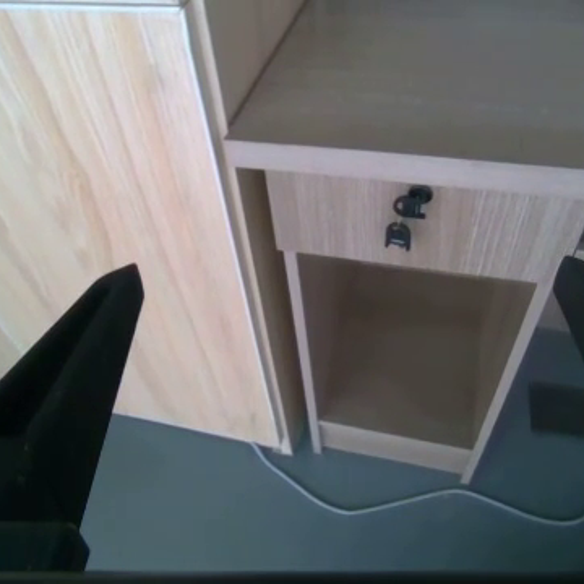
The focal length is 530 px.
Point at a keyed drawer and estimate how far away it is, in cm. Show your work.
Location: (489, 234)
Edge pixels: (271, 211), (576, 243)
Size in pixels = √((576 - 271)² + (243 - 211)²) = 307 px
Actual size ≈ 27.6 cm
Distance = focal length · actual size / size in pixels = 530 · 27.6 / 307 = 47.6 cm
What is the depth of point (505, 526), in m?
0.861
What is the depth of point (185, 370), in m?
0.766
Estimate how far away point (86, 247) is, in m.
0.604
